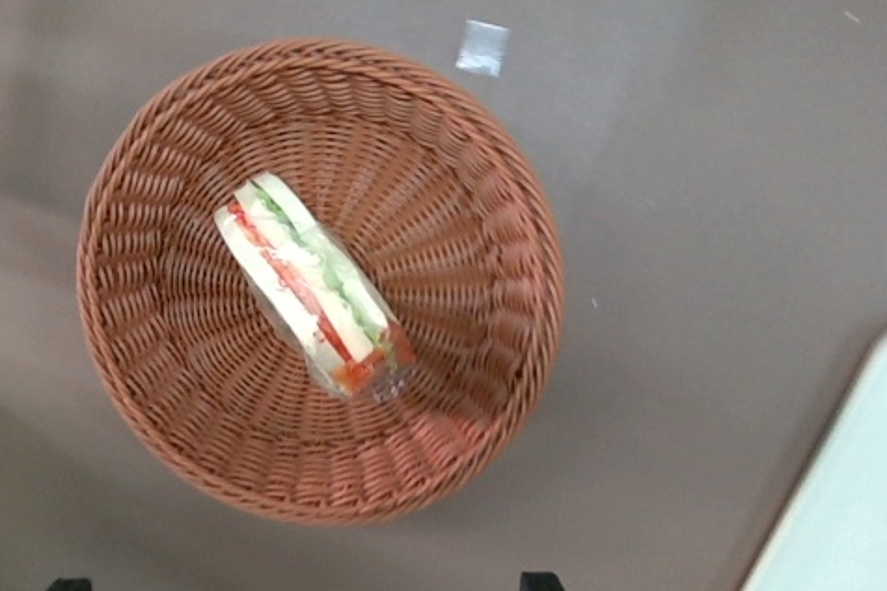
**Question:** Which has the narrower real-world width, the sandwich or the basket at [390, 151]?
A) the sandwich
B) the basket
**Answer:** A)

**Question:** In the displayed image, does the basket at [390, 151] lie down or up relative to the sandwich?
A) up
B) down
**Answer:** A)

